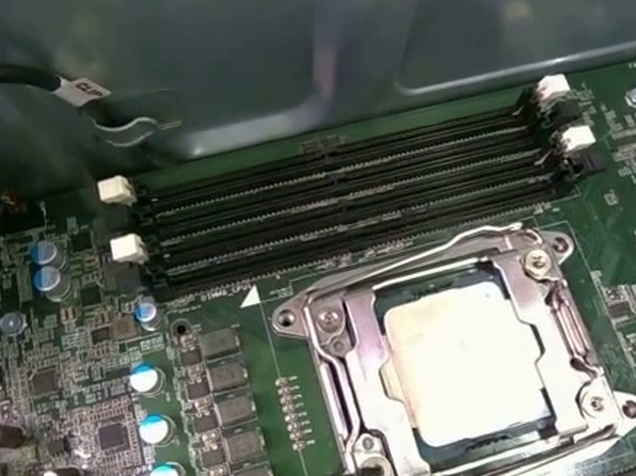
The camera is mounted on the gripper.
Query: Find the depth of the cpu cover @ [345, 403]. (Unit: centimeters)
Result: approx. 16.7 centimeters
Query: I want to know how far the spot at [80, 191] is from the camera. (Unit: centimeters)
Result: approx. 19.4 centimeters
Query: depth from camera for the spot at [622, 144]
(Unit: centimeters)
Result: approx. 20.8 centimeters
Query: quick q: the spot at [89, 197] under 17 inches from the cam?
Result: yep
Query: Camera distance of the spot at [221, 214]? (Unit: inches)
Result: approx. 7.4 inches
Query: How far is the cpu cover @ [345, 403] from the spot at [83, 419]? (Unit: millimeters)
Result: approx. 77 millimeters
